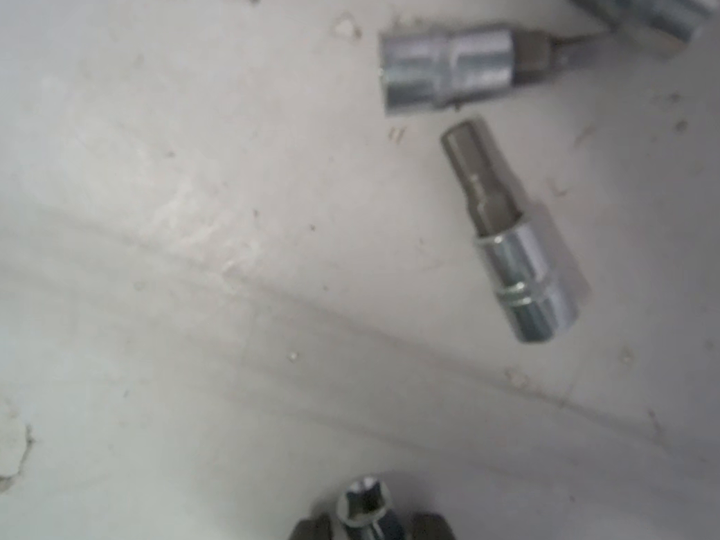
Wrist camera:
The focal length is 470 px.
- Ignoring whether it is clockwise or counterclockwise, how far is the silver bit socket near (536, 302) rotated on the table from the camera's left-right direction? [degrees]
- approximately 57°
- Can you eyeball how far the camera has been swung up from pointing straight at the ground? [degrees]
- approximately 17°
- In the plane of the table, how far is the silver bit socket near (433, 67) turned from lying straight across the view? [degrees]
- approximately 8°
